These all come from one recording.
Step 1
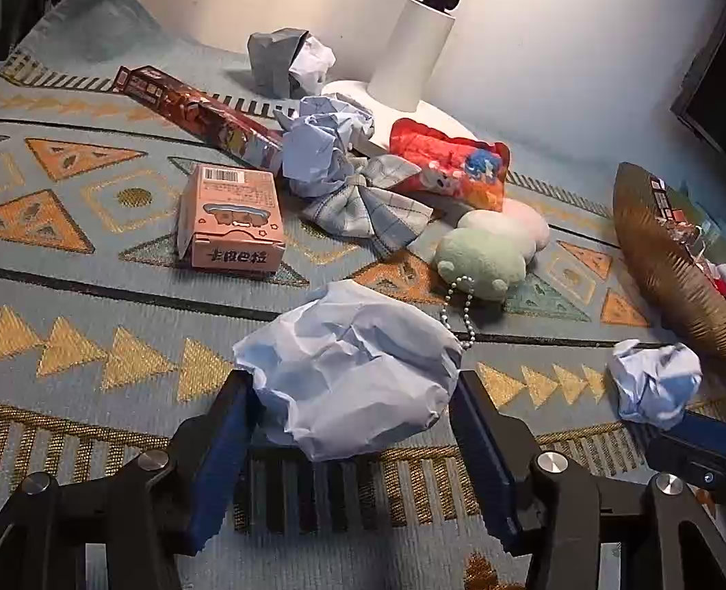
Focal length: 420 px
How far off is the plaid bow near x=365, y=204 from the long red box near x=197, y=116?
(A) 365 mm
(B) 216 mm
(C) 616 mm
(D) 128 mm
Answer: (D) 128 mm
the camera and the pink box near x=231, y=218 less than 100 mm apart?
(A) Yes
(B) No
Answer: (B) No
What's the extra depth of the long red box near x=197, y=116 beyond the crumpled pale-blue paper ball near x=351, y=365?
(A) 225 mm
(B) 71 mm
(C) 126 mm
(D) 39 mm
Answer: (C) 126 mm
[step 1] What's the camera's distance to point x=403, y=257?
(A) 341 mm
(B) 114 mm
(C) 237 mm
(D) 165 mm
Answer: (C) 237 mm
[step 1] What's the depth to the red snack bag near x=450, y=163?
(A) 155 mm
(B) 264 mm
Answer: (B) 264 mm
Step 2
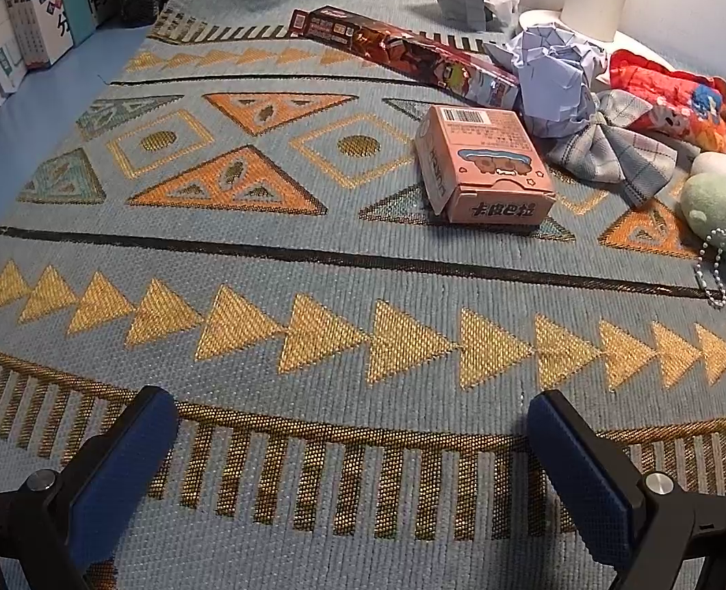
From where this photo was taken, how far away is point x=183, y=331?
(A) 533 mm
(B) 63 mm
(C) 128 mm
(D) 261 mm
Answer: (C) 128 mm
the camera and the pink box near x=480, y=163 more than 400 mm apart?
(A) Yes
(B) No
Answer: (B) No
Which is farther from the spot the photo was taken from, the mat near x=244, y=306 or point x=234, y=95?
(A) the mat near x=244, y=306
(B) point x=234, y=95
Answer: (B) point x=234, y=95
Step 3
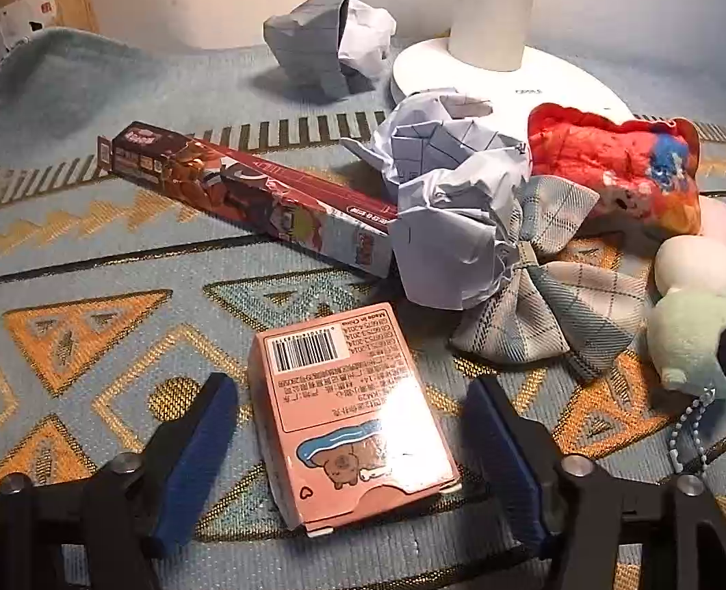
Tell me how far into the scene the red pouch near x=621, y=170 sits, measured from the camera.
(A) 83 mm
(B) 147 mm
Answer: (B) 147 mm
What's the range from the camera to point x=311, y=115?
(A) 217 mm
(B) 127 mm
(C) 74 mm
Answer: (A) 217 mm
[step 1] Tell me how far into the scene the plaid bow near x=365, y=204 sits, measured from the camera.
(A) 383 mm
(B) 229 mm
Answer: (B) 229 mm
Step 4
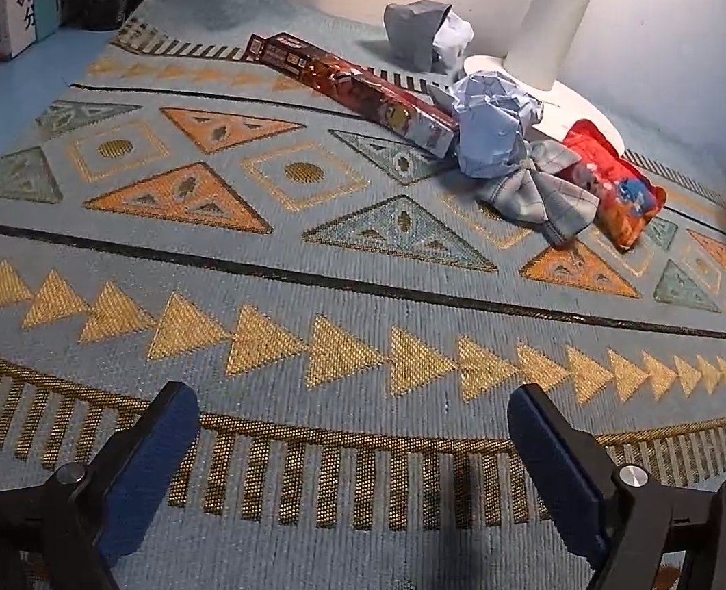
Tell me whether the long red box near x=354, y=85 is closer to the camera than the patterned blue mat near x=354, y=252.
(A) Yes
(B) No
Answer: (B) No
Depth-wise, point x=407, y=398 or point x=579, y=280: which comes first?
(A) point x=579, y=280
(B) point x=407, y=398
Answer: (B) point x=407, y=398
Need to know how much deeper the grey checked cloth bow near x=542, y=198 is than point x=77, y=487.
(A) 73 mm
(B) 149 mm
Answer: (B) 149 mm
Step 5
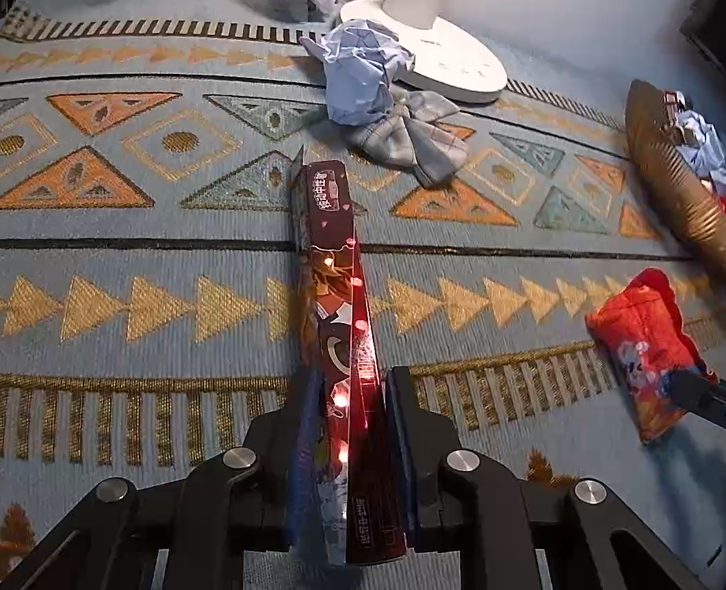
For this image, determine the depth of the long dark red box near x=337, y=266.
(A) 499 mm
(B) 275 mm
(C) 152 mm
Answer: (C) 152 mm
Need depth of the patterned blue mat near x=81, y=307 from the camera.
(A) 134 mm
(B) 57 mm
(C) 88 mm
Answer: (A) 134 mm
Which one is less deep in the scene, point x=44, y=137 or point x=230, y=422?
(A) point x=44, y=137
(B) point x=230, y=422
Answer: (B) point x=230, y=422
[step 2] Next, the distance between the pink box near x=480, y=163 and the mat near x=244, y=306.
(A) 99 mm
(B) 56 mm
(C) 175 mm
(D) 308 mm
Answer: (A) 99 mm
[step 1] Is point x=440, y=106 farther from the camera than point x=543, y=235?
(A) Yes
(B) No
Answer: (A) Yes
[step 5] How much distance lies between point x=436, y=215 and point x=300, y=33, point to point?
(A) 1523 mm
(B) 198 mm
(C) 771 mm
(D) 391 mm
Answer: (B) 198 mm
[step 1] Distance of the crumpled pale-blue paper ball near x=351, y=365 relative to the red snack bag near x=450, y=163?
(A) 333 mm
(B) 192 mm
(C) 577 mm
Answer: (B) 192 mm
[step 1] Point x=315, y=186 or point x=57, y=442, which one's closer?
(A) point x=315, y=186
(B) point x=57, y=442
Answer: (B) point x=57, y=442
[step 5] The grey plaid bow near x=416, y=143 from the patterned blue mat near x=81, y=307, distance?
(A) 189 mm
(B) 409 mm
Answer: (A) 189 mm
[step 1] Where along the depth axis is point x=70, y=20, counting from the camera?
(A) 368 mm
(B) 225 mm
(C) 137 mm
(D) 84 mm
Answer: (B) 225 mm
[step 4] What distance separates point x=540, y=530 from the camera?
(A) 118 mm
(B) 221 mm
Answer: (A) 118 mm
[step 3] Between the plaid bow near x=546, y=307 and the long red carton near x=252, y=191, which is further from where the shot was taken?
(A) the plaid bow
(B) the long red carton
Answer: (B) the long red carton
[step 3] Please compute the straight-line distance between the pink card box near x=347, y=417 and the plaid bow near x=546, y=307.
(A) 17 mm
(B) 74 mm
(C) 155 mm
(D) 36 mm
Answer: (B) 74 mm
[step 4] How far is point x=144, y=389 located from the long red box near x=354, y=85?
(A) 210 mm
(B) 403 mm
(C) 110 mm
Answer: (A) 210 mm
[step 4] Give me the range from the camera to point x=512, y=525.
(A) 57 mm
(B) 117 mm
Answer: (B) 117 mm
